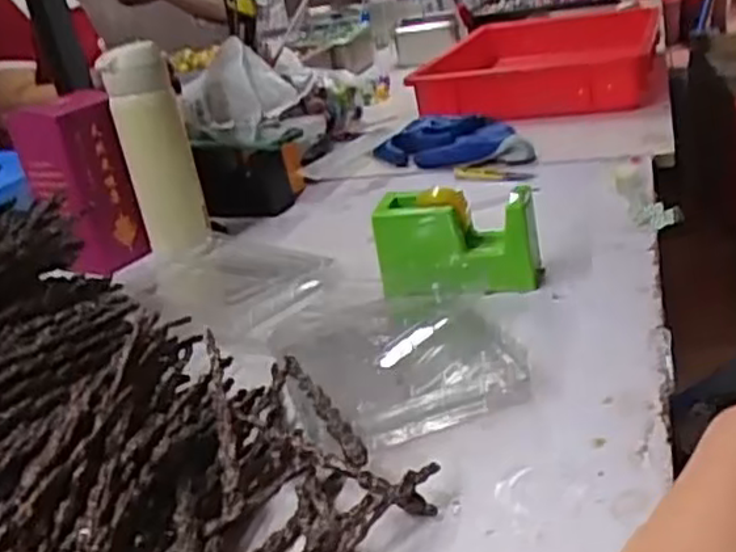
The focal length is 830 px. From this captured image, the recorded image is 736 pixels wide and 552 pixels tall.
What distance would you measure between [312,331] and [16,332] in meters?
0.21

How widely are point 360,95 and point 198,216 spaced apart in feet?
1.75

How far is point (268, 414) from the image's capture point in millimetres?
543

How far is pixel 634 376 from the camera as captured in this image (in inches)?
20.47

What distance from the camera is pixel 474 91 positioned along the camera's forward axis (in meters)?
1.19

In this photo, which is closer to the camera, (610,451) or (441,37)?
(610,451)

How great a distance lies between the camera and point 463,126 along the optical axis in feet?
3.35

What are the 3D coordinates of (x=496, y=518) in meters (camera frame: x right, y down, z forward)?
(0.066, 0.124, 0.423)

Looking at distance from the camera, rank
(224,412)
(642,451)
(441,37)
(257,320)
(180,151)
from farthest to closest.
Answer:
(441,37), (180,151), (257,320), (224,412), (642,451)

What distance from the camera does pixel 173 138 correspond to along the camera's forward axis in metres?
0.85

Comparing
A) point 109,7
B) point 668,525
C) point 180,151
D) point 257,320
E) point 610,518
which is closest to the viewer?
point 668,525

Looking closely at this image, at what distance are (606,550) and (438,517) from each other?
89mm

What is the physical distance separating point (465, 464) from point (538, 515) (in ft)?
0.20

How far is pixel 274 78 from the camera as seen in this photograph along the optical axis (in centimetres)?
111.4

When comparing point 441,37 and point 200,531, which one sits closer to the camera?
point 200,531

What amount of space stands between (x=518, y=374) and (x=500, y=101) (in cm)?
73.6

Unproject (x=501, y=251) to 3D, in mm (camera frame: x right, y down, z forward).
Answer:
(109, -20, 670)

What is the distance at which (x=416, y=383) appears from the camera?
0.56 m

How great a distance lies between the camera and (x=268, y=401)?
1.771 ft

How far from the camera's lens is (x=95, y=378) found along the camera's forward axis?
52.1cm

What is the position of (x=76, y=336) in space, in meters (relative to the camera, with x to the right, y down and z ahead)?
(-0.178, 0.037, 0.540)

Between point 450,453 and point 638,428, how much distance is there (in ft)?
0.36
